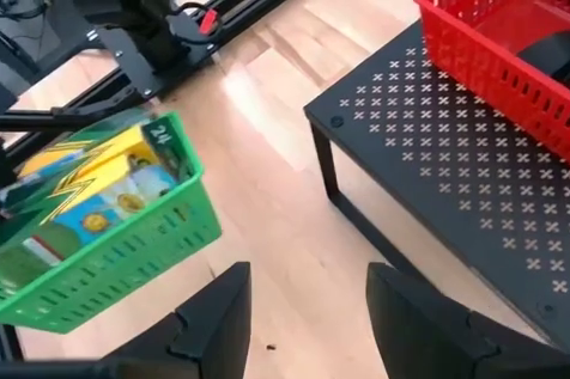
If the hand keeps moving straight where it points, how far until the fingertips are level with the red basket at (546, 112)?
120 millimetres
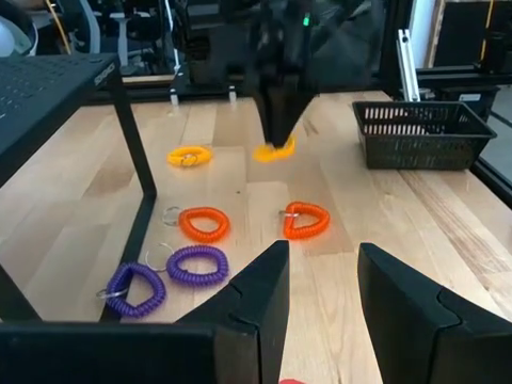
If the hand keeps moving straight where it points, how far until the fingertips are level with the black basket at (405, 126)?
403 millimetres
